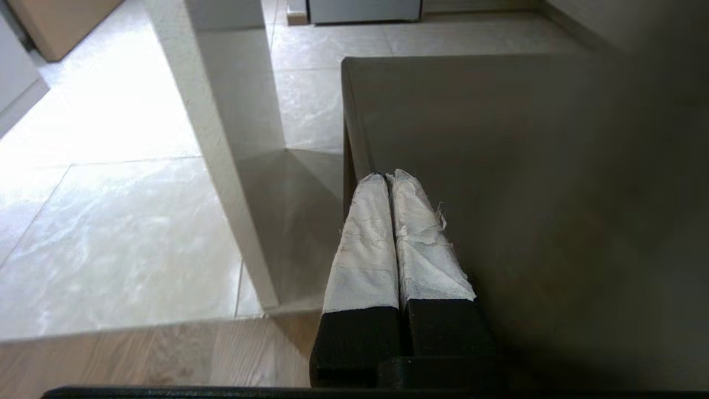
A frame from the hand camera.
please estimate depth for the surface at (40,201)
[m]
1.070 meters
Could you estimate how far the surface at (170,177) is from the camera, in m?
1.163 meters
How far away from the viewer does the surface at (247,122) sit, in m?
0.652 meters
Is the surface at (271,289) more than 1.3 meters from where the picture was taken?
No
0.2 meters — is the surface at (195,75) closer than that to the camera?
No
